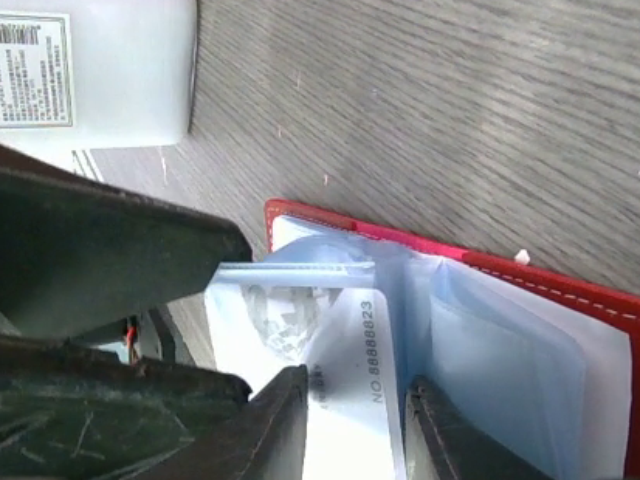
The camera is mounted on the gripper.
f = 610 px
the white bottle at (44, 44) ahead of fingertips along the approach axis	0.140m
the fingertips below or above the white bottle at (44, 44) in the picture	below
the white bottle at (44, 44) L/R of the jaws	left
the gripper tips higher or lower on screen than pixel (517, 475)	higher
